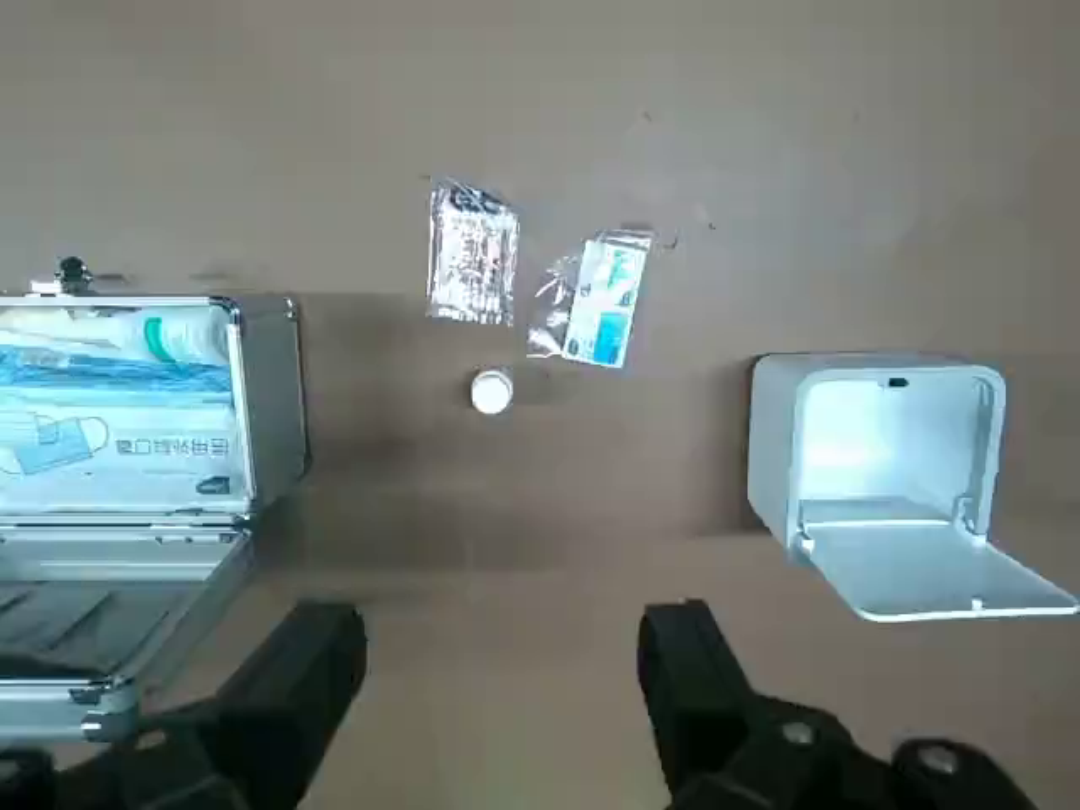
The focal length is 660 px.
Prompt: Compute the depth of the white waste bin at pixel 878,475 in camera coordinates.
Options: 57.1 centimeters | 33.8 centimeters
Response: 57.1 centimeters

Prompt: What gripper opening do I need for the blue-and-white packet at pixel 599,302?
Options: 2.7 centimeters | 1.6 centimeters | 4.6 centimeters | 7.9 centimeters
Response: 7.9 centimeters

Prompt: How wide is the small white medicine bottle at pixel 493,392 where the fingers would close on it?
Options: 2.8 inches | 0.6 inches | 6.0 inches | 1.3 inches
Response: 1.3 inches

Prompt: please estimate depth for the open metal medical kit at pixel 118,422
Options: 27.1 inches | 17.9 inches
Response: 17.9 inches

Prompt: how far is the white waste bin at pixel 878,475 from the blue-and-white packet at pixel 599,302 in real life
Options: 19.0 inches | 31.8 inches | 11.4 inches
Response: 11.4 inches

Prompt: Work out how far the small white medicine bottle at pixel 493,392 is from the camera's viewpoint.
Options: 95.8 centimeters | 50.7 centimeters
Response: 50.7 centimeters

